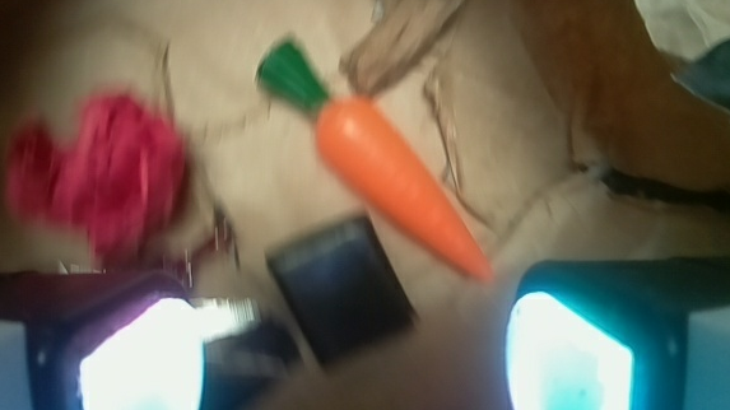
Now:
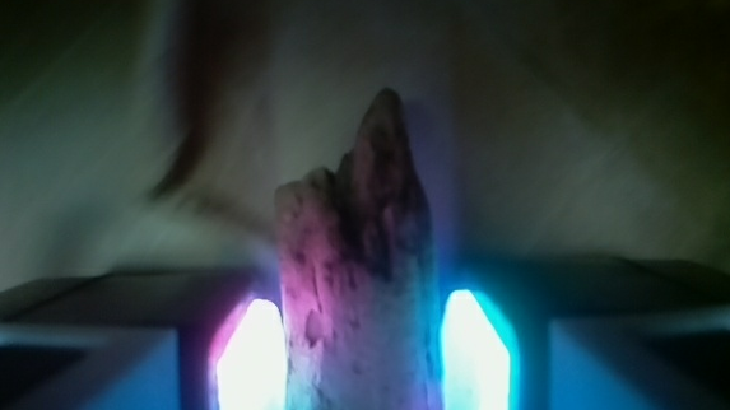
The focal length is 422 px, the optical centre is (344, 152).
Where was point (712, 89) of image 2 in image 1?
[547, 28]
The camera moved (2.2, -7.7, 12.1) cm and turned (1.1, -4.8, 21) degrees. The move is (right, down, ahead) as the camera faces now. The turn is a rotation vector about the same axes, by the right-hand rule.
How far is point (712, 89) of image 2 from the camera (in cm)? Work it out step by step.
Same point in image 1: (547, 28)
Lens distortion: too large to triangulate
Estimated depth ≈ 6.6 cm
